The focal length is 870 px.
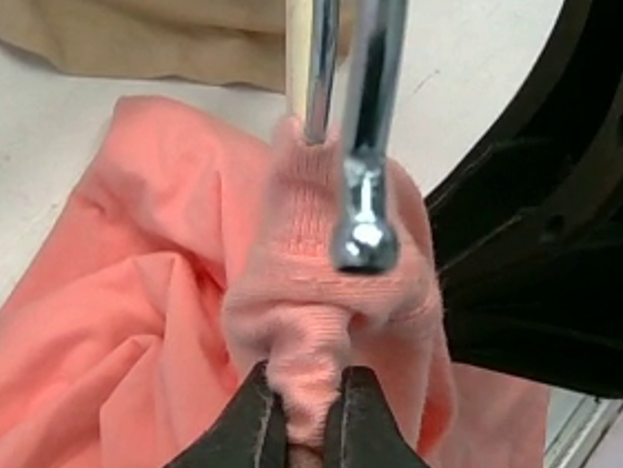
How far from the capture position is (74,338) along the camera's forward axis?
0.420 metres

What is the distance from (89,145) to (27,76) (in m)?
0.055

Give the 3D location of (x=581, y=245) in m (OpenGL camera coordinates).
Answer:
(0.062, -0.003, -0.197)

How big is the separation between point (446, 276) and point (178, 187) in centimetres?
21.0

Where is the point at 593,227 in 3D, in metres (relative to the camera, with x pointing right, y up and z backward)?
(0.062, 0.001, -0.191)

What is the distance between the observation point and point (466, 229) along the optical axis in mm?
261

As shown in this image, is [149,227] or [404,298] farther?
[149,227]

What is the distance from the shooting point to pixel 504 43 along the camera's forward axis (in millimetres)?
531

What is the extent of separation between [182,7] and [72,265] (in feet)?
0.528

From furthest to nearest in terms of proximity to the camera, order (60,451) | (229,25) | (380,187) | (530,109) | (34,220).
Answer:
(229,25), (34,220), (60,451), (530,109), (380,187)

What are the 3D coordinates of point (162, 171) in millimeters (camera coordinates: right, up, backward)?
(-70, 29, -421)

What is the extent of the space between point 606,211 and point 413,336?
0.070 meters

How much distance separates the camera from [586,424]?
0.442m

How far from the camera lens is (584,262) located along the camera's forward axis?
20.5 centimetres

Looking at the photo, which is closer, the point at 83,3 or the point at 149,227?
the point at 149,227

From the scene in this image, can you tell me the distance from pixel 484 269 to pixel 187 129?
23.2 cm

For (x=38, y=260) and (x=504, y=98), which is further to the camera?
(x=504, y=98)

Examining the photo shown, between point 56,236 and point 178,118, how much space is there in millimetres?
88

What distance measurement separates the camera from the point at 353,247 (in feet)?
0.402

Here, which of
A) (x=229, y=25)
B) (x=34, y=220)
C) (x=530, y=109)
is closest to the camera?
(x=530, y=109)

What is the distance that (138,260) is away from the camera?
432 mm

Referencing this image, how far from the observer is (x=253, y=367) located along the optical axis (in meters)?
0.134

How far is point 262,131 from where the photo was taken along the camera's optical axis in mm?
494
